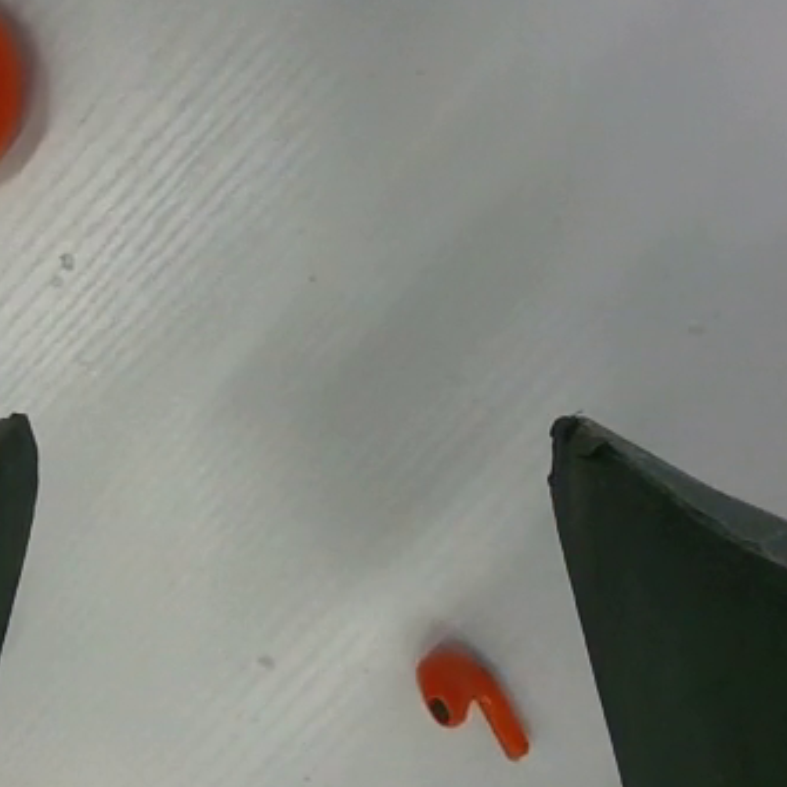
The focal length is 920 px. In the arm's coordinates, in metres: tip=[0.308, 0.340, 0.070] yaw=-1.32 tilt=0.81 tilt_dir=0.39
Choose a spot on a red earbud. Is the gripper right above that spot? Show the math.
Red earbud: pixel (456, 680)
Spot straight below the gripper: (329, 384)
Error right in the image ≈ 0.029 m
Error up in the image ≈ -0.064 m
Image right, in the arm's axes = (cos(yaw), sin(yaw)) = (cos(-1.32), sin(-1.32)) = (0.248, -0.969)
Image up, in the arm's axes = (-sin(yaw), cos(yaw)) = (0.969, 0.248)
Move = error right * image right + error up * image up = 0.029 * (0.248, -0.969) + (-0.064) * (0.969, 0.248) = (-0.055, -0.044) m
Goal = tip + move = (0.308, 0.340) + (-0.055, -0.044) = (0.253, 0.296) m
Distance to move = sqrt((-0.055)^2 + (-0.044)^2) = 0.070 m
Lined up (within 0.02 m)? 0.070 >= 0.02, so no
